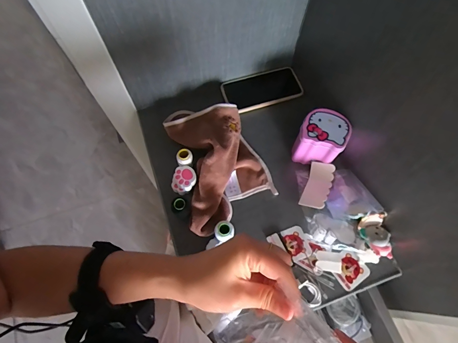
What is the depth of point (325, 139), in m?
0.497
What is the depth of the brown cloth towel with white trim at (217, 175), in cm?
55.1
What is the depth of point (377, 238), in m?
0.476
